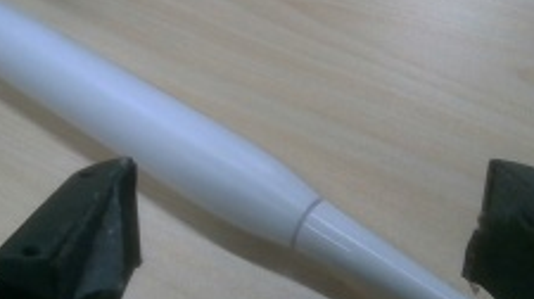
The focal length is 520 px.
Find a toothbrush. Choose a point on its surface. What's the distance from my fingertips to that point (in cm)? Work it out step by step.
Where the fingertips would meet: at (300, 193), depth ≈ 11.2 cm
Toothbrush: at (162, 138), depth ≈ 15.7 cm
Forward = object depth − fingertip depth = 15.7 − 11.2 = 4.5 cm
Right of the fingertips ≈ -3.8 cm
Down from the fingertips ≈ -1.3 cm
Distance = √(forward² + right² + down²) = √(4.5² + (-3.8)² + (-1.3)²) = 6.0 cm
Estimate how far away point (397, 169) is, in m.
0.17
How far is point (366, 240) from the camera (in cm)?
13.7
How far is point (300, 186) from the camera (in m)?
0.15
